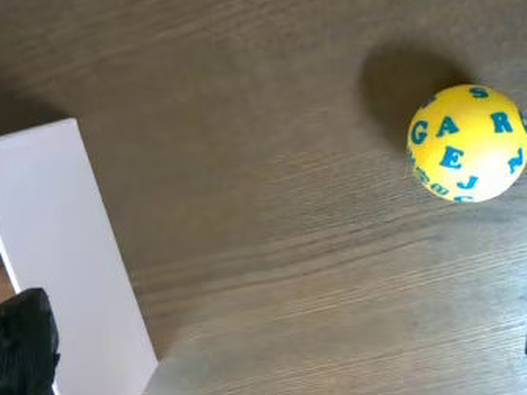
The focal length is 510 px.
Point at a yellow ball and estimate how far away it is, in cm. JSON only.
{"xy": [468, 132], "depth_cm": 26.1}
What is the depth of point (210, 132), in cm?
33.3
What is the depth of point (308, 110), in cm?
32.7
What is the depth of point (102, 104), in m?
0.34
